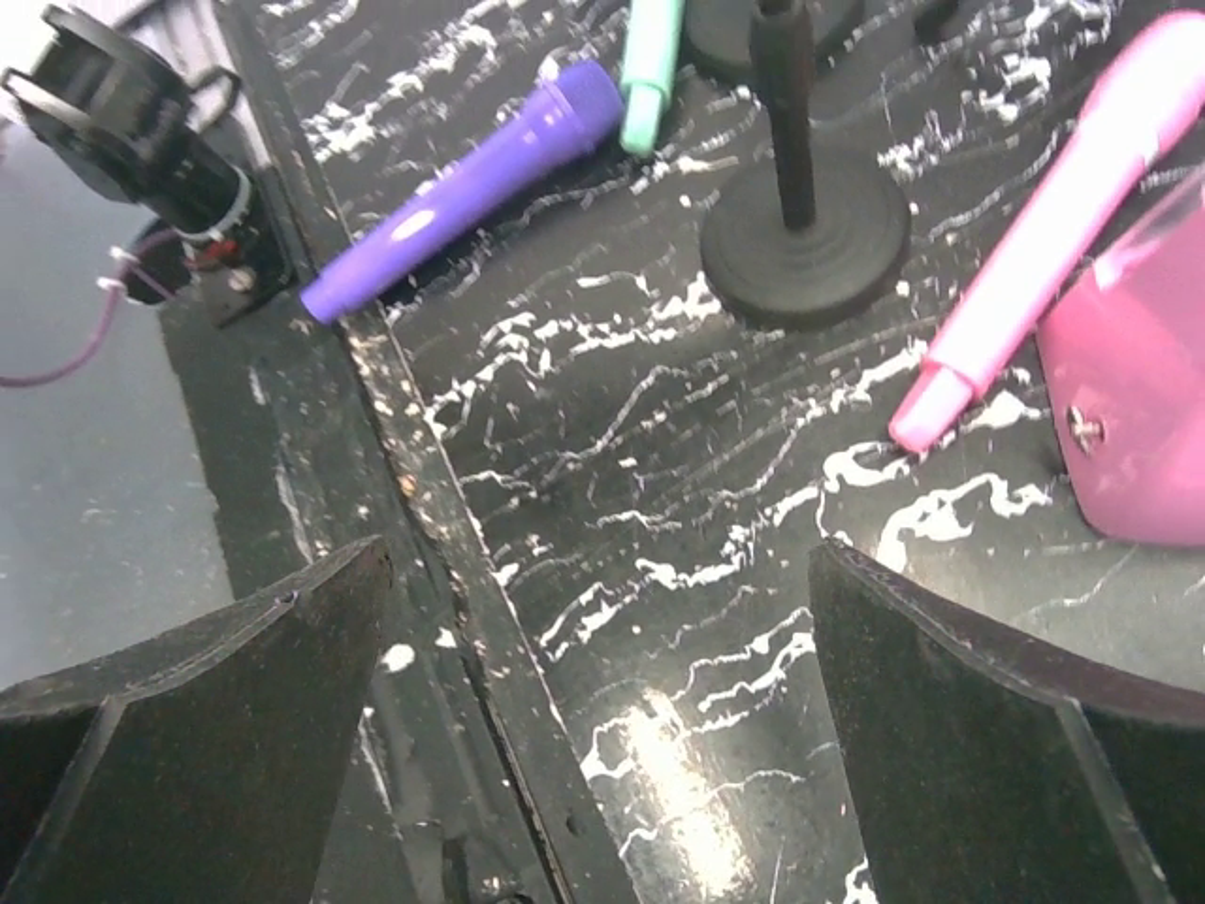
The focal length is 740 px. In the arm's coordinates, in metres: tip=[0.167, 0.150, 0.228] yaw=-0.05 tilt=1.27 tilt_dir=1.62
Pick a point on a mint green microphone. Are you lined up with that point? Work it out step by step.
Mint green microphone: at (652, 66)
Going straight down, the gripper lands at: (737, 673)
Offset right in the picture ≈ -0.023 m
Offset up in the picture ≈ 0.345 m
Picture right, in the arm's axes = (cos(yaw), sin(yaw)) = (cos(-0.05), sin(-0.05)) = (0.999, -0.050)
Picture up, in the arm's axes = (-sin(yaw), cos(yaw)) = (0.050, 0.999)
Move = offset right * picture right + offset up * picture up = -0.023 * (0.999, -0.050) + 0.345 * (0.050, 0.999) = (-0.006, 0.346) m
New position = tip + move = (0.167, 0.150) + (-0.006, 0.346) = (0.161, 0.496) m
Length of the move = sqrt((-0.006)^2 + 0.346^2) = 0.346 m
Lined up (within 0.02 m)? 0.346 >= 0.02, so no
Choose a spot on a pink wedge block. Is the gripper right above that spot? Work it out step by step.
Pink wedge block: at (1130, 415)
Going straight down, the gripper lands at: (737, 673)
Offset right in the picture ≈ 0.157 m
Offset up in the picture ≈ 0.079 m
Picture right, in the arm's axes = (cos(yaw), sin(yaw)) = (cos(-0.05), sin(-0.05)) = (0.999, -0.050)
Picture up, in the arm's axes = (-sin(yaw), cos(yaw)) = (0.050, 0.999)
Move = offset right * picture right + offset up * picture up = 0.157 * (0.999, -0.050) + 0.079 * (0.050, 0.999) = (0.161, 0.071) m
New position = tip + move = (0.167, 0.150) + (0.161, 0.071) = (0.328, 0.221) m
Length of the move = sqrt(0.161^2 + 0.071^2) = 0.176 m
Lined up (within 0.02 m)? 0.176 >= 0.02, so no
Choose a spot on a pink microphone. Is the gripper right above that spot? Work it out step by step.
Pink microphone: at (1055, 226)
Going straight down, the gripper lands at: (737, 673)
Offset right in the picture ≈ 0.159 m
Offset up in the picture ≈ 0.183 m
Picture right, in the arm's axes = (cos(yaw), sin(yaw)) = (cos(-0.05), sin(-0.05)) = (0.999, -0.050)
Picture up, in the arm's axes = (-sin(yaw), cos(yaw)) = (0.050, 0.999)
Move = offset right * picture right + offset up * picture up = 0.159 * (0.999, -0.050) + 0.183 * (0.050, 0.999) = (0.168, 0.175) m
New position = tip + move = (0.167, 0.150) + (0.168, 0.175) = (0.335, 0.325) m
Length of the move = sqrt(0.168^2 + 0.175^2) = 0.243 m
Lined up (within 0.02 m)? 0.243 >= 0.02, so no
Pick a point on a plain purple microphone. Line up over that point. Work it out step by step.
Plain purple microphone: at (464, 189)
Going straight down, the gripper lands at: (737, 673)
Offset right in the picture ≈ -0.142 m
Offset up in the picture ≈ 0.283 m
Picture right, in the arm's axes = (cos(yaw), sin(yaw)) = (cos(-0.05), sin(-0.05)) = (0.999, -0.050)
Picture up, in the arm's axes = (-sin(yaw), cos(yaw)) = (0.050, 0.999)
Move = offset right * picture right + offset up * picture up = -0.142 * (0.999, -0.050) + 0.283 * (0.050, 0.999) = (-0.128, 0.290) m
New position = tip + move = (0.167, 0.150) + (-0.128, 0.290) = (0.039, 0.440) m
Length of the move = sqrt((-0.128)^2 + 0.290^2) = 0.317 m
Already lined up (within 0.02 m)? 0.317 >= 0.02, so no
